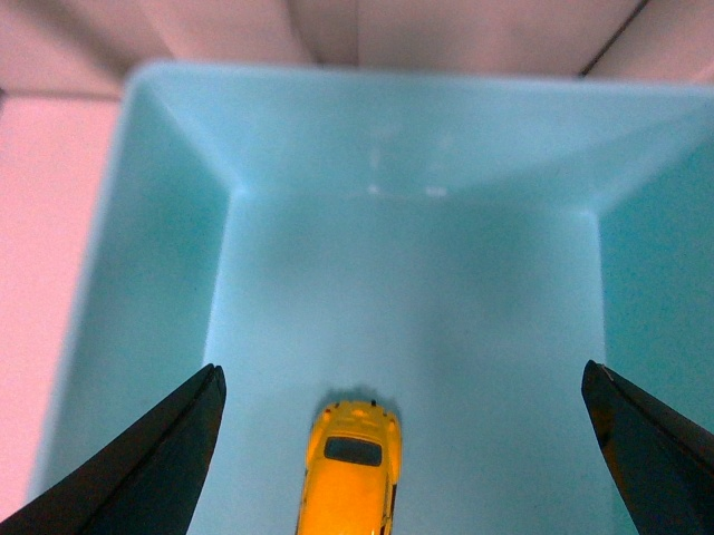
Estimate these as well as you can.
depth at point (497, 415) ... 8.9 in
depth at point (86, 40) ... 9.2 in
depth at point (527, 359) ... 9.1 in
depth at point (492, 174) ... 8.8 in
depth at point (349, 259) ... 9.8 in
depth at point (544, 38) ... 8.3 in
